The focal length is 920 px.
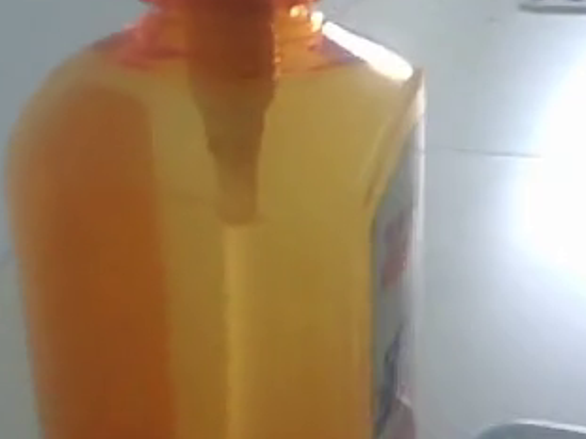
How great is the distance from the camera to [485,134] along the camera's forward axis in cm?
77.7

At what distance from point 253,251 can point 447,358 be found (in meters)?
0.300

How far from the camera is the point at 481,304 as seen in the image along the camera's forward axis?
0.507 meters

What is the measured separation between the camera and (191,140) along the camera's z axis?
0.170m

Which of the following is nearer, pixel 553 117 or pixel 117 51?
pixel 117 51

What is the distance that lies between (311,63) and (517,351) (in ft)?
1.068

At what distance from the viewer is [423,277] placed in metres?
0.537

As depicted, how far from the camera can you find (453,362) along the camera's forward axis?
1.483ft

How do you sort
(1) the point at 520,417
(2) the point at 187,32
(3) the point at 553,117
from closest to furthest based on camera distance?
(2) the point at 187,32, (1) the point at 520,417, (3) the point at 553,117

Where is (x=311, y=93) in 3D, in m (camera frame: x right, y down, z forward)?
(0.003, -0.023, 0.168)

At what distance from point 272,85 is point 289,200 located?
21 millimetres

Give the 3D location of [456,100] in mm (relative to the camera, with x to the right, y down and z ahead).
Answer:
(154, -111, 870)

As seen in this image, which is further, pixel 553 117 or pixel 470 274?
pixel 553 117

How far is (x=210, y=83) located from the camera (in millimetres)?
168

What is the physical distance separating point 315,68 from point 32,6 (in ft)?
1.380

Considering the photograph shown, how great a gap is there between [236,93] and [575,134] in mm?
656

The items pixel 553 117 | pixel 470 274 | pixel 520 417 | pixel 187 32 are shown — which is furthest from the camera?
pixel 553 117

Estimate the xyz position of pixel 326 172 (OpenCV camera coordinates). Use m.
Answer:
(0.006, -0.009, 0.168)

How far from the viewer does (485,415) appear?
413 mm

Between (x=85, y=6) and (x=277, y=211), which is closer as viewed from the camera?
(x=277, y=211)

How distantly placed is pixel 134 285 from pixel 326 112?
51 millimetres

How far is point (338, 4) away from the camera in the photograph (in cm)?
123.0

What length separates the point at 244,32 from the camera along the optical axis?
0.547 feet
